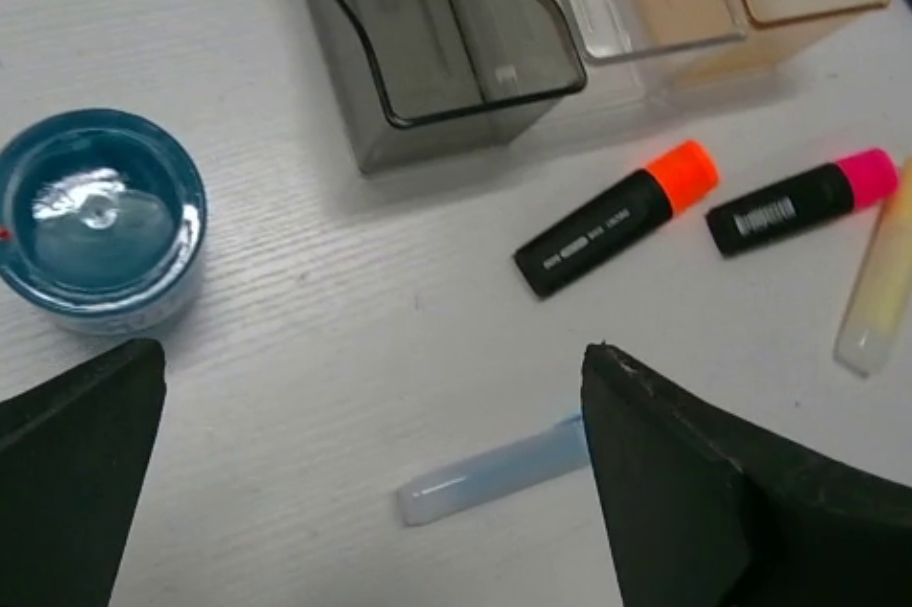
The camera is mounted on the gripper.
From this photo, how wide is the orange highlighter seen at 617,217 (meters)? Approx. 0.025 meters
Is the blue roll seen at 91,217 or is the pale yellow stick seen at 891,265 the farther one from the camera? The pale yellow stick
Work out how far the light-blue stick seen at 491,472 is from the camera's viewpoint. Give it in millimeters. Approx. 303 millimeters
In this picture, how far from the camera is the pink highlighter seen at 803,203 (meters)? Approx. 0.355 meters
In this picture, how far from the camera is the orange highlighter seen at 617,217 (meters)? Approx. 0.327 meters
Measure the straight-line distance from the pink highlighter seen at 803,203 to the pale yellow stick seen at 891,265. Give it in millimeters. Approx. 56 millimeters
